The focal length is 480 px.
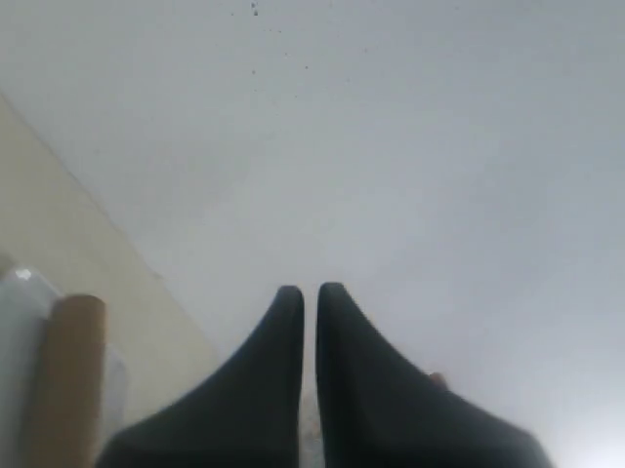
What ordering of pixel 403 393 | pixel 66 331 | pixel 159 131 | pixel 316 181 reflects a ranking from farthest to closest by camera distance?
1. pixel 316 181
2. pixel 159 131
3. pixel 66 331
4. pixel 403 393

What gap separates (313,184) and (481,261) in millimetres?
336

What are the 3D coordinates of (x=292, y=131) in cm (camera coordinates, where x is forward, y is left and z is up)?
(67.8, 2.6, 11.5)

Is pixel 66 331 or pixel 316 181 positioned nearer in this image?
pixel 66 331

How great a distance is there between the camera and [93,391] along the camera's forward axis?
391mm

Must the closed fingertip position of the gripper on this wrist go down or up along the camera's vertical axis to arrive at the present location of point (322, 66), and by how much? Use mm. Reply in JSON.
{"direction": "up", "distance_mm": 226}

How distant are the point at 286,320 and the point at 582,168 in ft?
2.673

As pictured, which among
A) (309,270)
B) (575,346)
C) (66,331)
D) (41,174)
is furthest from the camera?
(575,346)

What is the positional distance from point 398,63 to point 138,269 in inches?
18.69

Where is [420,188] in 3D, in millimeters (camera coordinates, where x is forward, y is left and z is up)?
(755, -172, 37)

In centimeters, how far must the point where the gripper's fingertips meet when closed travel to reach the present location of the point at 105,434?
44.6

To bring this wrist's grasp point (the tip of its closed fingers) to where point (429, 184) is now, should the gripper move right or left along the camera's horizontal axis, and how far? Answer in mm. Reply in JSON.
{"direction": "right", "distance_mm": 184}

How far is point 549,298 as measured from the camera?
899 millimetres

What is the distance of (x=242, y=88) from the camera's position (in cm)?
63.7

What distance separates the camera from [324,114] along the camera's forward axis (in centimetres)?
67.5

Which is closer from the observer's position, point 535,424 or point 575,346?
point 575,346

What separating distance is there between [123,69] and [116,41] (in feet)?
0.109

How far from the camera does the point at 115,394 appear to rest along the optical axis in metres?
0.512

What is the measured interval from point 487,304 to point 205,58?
0.644 m

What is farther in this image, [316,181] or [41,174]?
[316,181]

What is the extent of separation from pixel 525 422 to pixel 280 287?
2.229 feet

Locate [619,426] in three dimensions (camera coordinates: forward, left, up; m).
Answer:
(1.169, -0.746, -0.519)

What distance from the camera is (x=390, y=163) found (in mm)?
728

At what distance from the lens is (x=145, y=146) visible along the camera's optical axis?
65.0cm

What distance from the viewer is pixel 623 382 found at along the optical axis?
109.1 centimetres

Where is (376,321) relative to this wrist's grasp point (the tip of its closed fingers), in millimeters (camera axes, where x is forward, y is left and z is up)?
(754, -118, -166)

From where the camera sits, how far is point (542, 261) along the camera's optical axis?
0.856 metres
